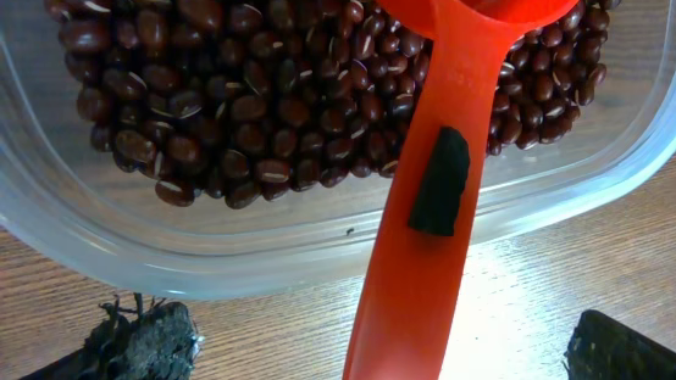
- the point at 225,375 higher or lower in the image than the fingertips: Lower.
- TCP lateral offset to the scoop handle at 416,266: Right 0.6 centimetres.
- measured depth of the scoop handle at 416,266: 7.0 centimetres.
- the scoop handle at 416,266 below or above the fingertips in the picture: Above.
